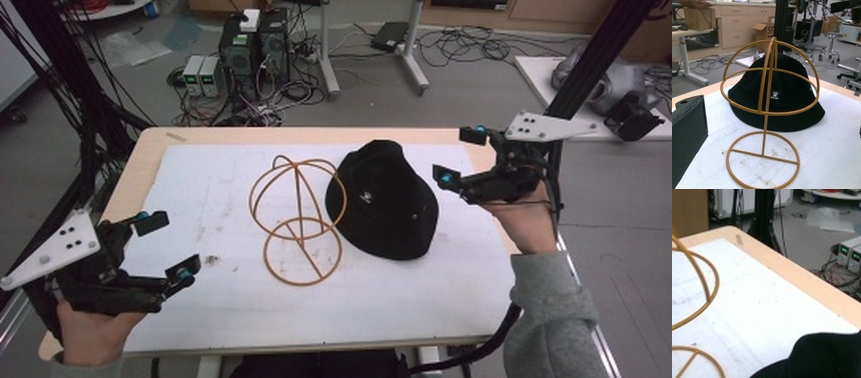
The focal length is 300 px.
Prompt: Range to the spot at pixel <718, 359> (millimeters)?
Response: approx. 432 mm

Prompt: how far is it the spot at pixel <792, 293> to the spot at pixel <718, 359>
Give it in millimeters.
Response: approx. 214 mm

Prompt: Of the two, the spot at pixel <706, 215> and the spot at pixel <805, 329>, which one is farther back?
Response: the spot at pixel <706, 215>

